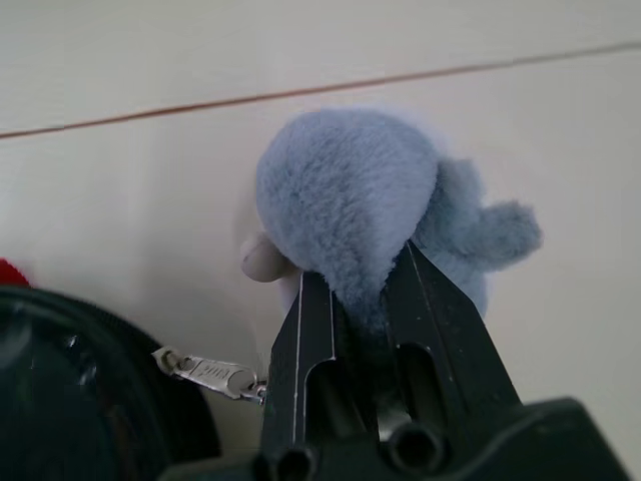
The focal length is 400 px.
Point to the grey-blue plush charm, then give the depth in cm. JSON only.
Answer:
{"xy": [352, 199], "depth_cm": 7.3}

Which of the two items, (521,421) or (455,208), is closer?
(521,421)

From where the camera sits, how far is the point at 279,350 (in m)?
0.07

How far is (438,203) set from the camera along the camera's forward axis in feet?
0.29

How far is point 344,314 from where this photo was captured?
7.1 centimetres

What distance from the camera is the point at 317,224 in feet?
0.25

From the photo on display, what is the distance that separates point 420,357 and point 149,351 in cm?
7.5

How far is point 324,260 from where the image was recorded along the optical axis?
2.93 inches

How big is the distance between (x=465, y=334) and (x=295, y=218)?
3.7cm

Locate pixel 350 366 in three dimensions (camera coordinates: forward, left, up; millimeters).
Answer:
(67, -6, -21)

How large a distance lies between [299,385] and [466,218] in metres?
0.05

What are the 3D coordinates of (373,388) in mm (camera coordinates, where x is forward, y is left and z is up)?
(71, -10, -27)

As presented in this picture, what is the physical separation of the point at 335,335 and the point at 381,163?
3.3 cm

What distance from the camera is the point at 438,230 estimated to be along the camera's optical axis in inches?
3.49

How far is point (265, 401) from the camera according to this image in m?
0.06

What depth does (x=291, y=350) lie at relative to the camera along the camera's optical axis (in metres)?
0.07

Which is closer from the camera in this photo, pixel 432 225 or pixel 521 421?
pixel 521 421
